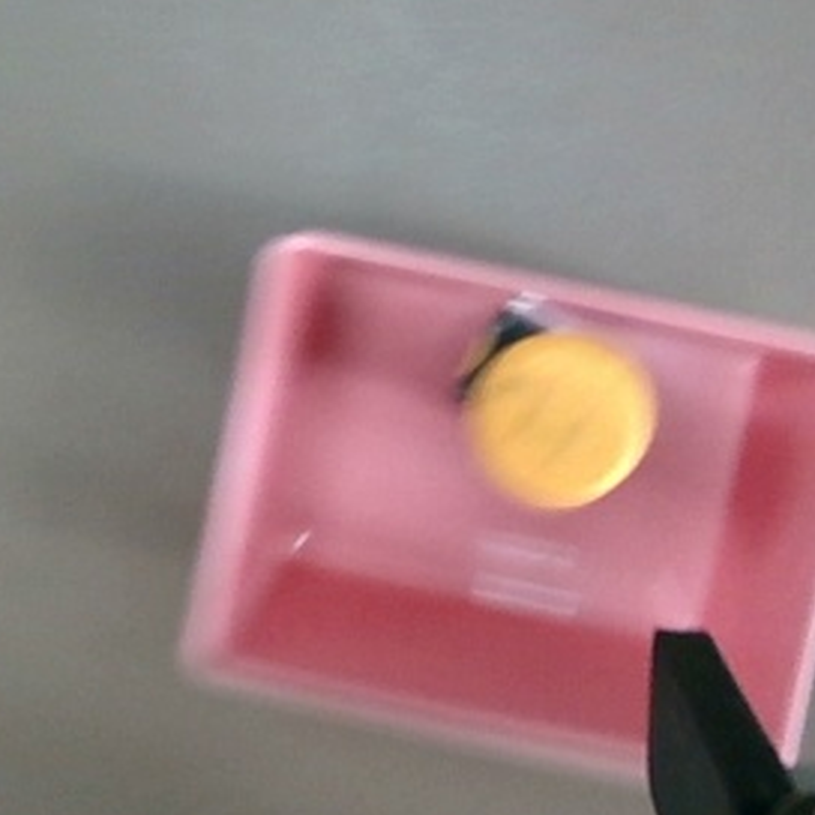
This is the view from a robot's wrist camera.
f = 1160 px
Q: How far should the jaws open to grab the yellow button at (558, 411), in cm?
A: Somewhere near 4.1 centimeters.
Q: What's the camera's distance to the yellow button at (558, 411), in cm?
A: The yellow button at (558, 411) sits about 25.5 centimeters away.
